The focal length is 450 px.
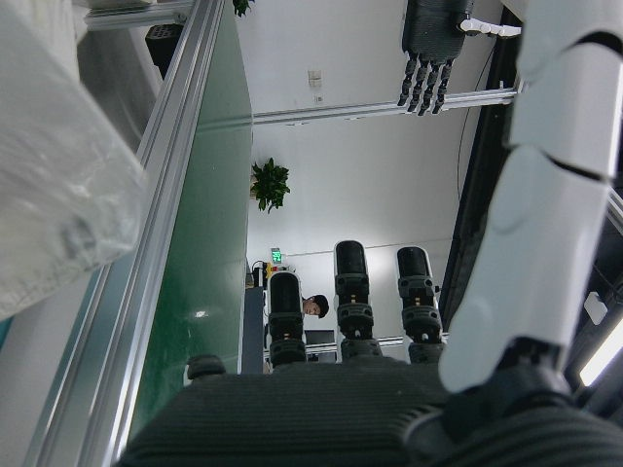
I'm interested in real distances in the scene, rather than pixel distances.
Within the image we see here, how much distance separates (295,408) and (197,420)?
0.058 ft

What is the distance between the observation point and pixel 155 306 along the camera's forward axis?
1.109 ft

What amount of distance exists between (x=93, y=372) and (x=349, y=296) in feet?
0.589

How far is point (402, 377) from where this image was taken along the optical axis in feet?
0.308

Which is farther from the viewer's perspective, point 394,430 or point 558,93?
point 558,93

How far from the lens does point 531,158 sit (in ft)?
0.349

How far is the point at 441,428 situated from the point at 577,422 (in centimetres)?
2.2

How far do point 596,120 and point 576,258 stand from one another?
0.034 meters

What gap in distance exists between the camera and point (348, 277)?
21.4 centimetres

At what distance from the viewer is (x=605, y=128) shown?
0.103 metres

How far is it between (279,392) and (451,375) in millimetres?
39

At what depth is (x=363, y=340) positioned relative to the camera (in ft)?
0.647

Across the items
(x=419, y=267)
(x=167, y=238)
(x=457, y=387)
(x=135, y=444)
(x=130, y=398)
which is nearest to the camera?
(x=135, y=444)

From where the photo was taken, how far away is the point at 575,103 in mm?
105

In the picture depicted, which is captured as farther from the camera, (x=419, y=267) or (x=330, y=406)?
(x=419, y=267)

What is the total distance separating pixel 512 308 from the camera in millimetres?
96

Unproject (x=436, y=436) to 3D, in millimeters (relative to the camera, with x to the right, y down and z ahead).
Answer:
(22, 35, 79)

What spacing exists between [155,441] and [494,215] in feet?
0.287

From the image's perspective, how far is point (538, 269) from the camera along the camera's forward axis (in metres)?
0.096

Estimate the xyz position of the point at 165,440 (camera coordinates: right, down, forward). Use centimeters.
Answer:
(-2.5, 3.5, 7.6)

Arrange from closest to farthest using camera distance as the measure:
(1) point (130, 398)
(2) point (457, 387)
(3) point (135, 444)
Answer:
(3) point (135, 444) < (2) point (457, 387) < (1) point (130, 398)

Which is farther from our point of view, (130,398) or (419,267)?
(130,398)

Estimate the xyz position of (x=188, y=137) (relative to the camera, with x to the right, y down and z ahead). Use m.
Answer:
(-0.140, -0.112, 0.508)
